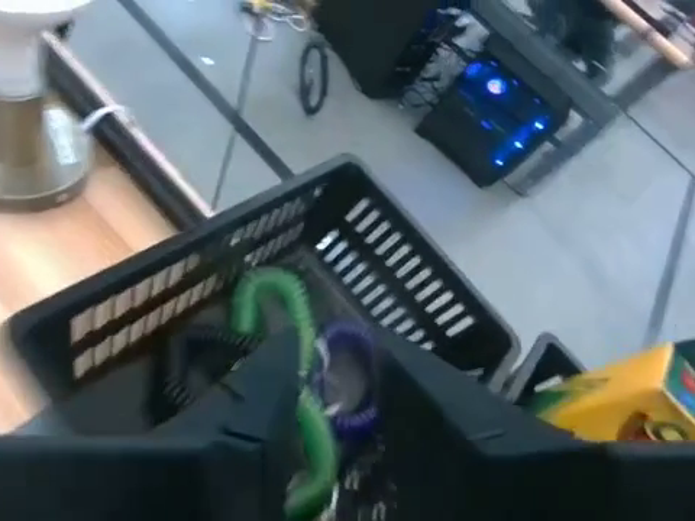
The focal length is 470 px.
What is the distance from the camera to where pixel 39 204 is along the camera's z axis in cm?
30.9

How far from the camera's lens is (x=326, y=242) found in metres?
0.232

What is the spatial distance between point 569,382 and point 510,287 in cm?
191.9

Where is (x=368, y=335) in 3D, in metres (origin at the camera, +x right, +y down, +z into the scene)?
(0.009, 0.035, 0.225)

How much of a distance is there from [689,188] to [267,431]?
4.600m

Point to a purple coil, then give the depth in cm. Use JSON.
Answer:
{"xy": [346, 361], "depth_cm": 21.5}

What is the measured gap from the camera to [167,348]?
173 millimetres

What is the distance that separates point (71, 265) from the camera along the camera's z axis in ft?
1.006

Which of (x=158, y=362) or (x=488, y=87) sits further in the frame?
(x=488, y=87)

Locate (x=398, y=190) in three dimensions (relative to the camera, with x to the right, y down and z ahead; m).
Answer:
(0.208, -0.295, 2.000)

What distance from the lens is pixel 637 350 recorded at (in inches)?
88.22

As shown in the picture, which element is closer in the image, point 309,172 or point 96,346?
point 96,346

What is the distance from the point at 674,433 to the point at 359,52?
2269mm

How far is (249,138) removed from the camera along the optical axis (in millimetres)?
1707

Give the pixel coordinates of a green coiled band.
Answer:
(303, 420)

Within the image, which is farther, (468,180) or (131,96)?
(468,180)

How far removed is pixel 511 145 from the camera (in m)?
2.198

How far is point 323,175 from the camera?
200mm

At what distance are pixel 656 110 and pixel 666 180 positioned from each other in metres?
0.929
